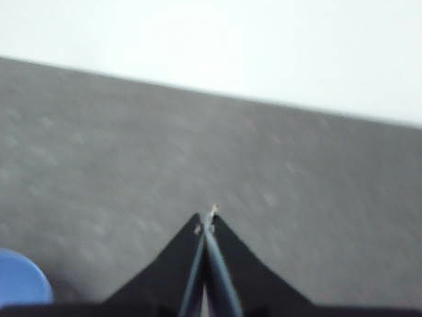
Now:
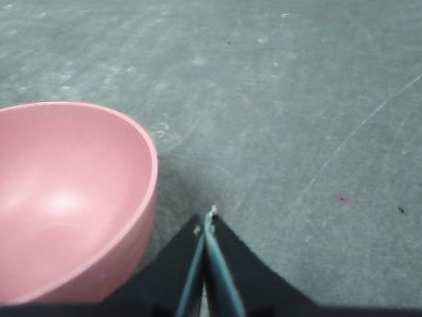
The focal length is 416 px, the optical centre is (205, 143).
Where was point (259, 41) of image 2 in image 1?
[269, 204]
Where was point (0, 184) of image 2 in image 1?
out of view
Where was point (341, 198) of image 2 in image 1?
out of view
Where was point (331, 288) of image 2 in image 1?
out of view
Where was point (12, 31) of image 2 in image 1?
[52, 160]
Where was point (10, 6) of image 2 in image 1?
[49, 123]
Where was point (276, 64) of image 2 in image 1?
[283, 238]
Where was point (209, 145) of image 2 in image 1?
out of view
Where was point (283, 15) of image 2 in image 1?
[291, 170]
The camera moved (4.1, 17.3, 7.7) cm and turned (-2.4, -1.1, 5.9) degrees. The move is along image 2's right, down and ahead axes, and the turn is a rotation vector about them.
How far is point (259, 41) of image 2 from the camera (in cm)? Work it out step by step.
Same point in image 1: (269, 204)
Lens distortion: small
Without the rotation = (269, 204) rotated by (2.4, 1.1, -5.9) degrees = (282, 179)
Disparity in y = 179 − 41 = 138 px
Pixels from centre = 179 − 143 = 36 px
Depth = (focal length × move down − pixels from centre × move ahead) / disparity = (416 × 17.3 − 36 × 7.7) / 138 = (7196.8 − 277.2) / 138 = 6919.6 / 138 = 50.1 cm
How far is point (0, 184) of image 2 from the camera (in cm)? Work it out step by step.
Same point in image 1: out of view, so can't triangulate
Depth ≈ 27.1 cm
